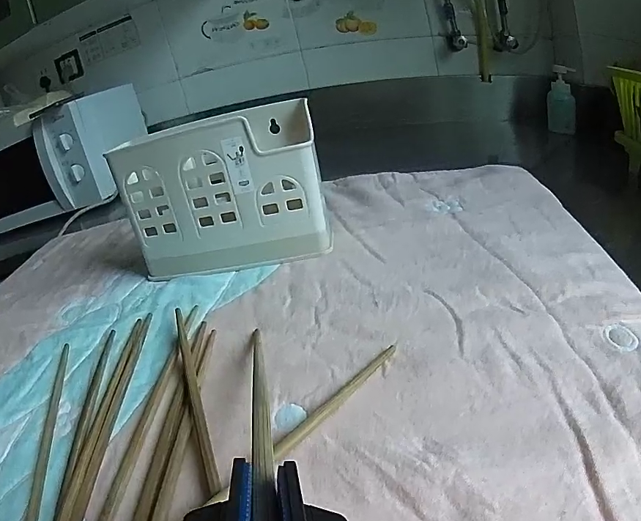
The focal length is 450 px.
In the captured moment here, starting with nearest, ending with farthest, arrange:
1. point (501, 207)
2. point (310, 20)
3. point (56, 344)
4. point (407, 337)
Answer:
point (407, 337) < point (56, 344) < point (501, 207) < point (310, 20)

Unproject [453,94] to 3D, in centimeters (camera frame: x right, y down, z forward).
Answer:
(34.9, -43.9, 108.5)

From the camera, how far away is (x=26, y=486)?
21.5 centimetres

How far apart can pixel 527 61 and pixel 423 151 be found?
520 mm

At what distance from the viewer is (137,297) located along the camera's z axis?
1.399 feet

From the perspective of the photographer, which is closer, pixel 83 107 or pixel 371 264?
pixel 371 264

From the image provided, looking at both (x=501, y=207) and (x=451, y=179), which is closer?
(x=501, y=207)

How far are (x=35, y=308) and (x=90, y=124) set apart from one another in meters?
0.575

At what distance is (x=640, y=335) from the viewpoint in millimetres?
260

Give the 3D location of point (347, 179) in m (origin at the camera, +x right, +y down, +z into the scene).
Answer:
(0.040, -0.117, 0.642)

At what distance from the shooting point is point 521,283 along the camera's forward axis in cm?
33.5

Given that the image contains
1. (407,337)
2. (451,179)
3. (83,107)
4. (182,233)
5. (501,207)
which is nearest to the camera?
(407,337)

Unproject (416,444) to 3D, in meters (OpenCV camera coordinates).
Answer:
(0.052, 0.092, 0.215)

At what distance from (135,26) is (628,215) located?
1198 millimetres

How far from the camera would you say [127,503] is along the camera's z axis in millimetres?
201

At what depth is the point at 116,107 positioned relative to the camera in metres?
0.979

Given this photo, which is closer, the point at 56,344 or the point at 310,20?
the point at 56,344

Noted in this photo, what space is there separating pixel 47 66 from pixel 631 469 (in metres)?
1.508

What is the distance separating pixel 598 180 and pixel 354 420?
23.64 inches

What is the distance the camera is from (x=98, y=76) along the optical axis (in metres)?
1.123

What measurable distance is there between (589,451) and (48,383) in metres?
0.388

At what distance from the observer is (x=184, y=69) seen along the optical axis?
44.04 inches

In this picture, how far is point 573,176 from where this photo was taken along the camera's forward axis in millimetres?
626
